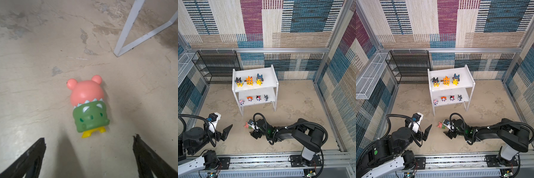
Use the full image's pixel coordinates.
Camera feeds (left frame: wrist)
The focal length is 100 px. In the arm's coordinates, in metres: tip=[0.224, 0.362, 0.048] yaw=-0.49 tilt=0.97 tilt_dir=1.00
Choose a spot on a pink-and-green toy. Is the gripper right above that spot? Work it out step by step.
Pink-and-green toy: at (88, 107)
Spot straight below the gripper: (85, 145)
Gap right in the image ≈ -0.001 m
Gap up in the image ≈ 0.032 m
Image right, in the arm's axes = (cos(yaw), sin(yaw)) = (cos(-0.49), sin(-0.49)) = (0.882, -0.471)
Image up, in the arm's axes = (-sin(yaw), cos(yaw)) = (0.471, 0.882)
Move = gap right × image right + gap up × image up = -0.001 × (0.882, -0.471) + 0.032 × (0.471, 0.882) = (0.014, 0.029) m
Goal = tip + move = (0.224, 0.362) + (0.014, 0.029) = (0.238, 0.391) m
Distance to move = √(0.014² + 0.029²) = 0.032 m
Lined up (within 0.02 m)? 0.032 ≥ 0.02, so no
